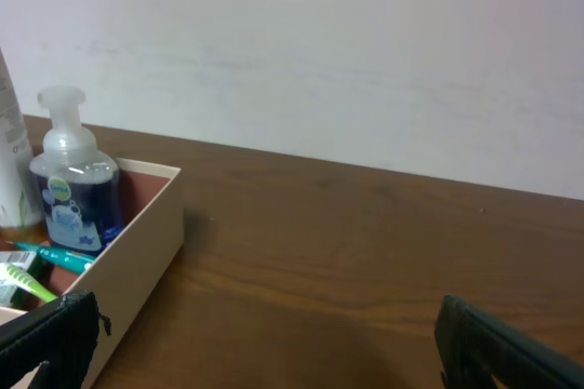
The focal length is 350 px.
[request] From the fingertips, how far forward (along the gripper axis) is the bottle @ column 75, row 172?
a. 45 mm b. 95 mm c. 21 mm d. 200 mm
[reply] d.
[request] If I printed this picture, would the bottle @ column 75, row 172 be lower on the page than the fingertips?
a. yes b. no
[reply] b.
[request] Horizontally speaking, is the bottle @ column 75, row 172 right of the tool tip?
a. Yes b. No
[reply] b.
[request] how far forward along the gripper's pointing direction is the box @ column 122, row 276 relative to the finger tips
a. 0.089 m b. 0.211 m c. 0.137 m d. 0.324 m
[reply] c.
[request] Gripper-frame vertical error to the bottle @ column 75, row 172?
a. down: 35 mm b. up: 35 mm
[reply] a.
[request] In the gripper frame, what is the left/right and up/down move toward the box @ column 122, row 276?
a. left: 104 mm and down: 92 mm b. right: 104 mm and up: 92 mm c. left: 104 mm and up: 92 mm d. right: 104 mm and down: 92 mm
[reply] a.
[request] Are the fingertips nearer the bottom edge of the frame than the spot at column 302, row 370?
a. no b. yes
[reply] a.
